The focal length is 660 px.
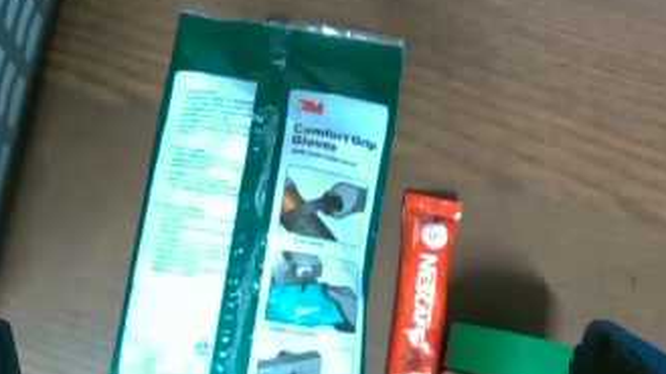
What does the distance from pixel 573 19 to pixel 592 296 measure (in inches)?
6.84

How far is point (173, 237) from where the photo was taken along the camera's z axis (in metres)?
0.36

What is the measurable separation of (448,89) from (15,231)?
10.56 inches

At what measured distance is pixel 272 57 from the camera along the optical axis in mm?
391

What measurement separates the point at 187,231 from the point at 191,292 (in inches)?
1.29

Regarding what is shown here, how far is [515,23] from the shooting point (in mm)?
421

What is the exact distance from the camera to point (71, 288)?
0.36 m

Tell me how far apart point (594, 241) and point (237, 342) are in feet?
0.71

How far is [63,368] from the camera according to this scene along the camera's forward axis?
356 millimetres

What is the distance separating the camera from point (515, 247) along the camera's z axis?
15.66 inches

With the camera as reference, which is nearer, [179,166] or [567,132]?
[179,166]

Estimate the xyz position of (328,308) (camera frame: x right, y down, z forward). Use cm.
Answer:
(-0.3, 6.5, 36.5)

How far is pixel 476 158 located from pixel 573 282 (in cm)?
9.0

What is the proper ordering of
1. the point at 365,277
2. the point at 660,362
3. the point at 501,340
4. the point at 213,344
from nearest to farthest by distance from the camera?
the point at 660,362 → the point at 501,340 → the point at 213,344 → the point at 365,277

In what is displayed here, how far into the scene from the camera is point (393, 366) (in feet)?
1.22

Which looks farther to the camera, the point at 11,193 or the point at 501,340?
the point at 11,193

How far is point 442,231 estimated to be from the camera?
1.261 ft

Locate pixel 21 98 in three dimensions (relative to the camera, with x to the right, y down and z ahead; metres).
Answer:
(-0.164, -0.047, 0.331)

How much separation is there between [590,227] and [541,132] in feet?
0.21

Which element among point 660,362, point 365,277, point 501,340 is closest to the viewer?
point 660,362

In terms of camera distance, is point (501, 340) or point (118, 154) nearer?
point (501, 340)

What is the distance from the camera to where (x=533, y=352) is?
323 millimetres

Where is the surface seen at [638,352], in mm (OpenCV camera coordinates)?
(37, 20, 84)
